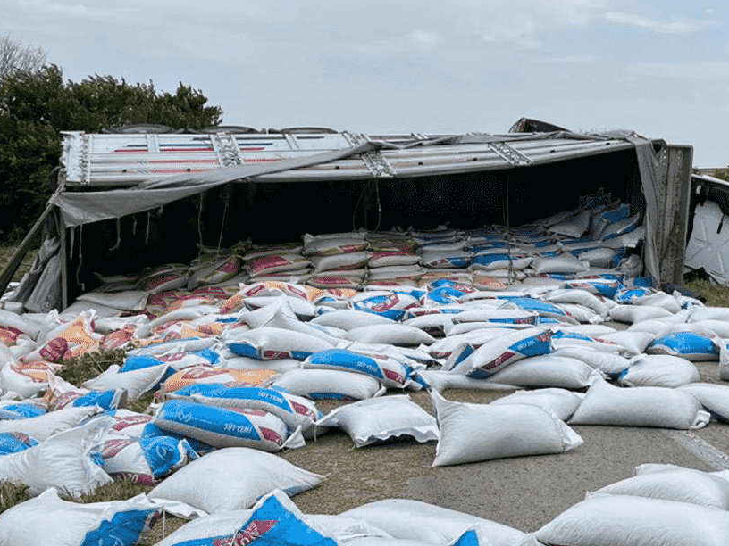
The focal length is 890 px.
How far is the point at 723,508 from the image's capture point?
352 centimetres

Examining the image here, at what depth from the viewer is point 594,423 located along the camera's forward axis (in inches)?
197

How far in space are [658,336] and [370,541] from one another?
4.51 m

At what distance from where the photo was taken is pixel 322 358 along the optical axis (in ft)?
18.3

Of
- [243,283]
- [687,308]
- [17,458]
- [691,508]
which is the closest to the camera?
[691,508]

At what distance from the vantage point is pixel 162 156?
10.7 meters

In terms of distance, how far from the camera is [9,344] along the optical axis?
8421 mm

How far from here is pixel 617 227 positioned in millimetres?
11625

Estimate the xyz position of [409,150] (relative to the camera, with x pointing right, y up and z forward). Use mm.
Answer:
(569, 1546, 11205)

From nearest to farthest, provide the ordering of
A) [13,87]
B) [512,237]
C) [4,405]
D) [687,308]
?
[4,405] → [687,308] → [512,237] → [13,87]

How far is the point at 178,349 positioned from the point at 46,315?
3.87 metres

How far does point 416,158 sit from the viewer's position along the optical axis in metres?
11.0

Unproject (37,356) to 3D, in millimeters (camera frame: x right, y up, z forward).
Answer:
(-2750, -703, 7593)

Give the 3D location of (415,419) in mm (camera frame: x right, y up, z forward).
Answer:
(271, -774, 4710)

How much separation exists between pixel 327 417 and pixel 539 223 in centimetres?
870

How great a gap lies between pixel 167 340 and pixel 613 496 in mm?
4579

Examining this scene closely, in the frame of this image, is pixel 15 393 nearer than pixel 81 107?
Yes

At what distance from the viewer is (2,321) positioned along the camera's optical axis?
29.0ft

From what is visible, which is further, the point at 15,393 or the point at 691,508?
the point at 15,393

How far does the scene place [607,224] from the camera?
11.9 meters

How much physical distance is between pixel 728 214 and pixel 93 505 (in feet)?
33.5

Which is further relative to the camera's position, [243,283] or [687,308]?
[243,283]

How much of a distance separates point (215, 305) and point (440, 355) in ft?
11.4
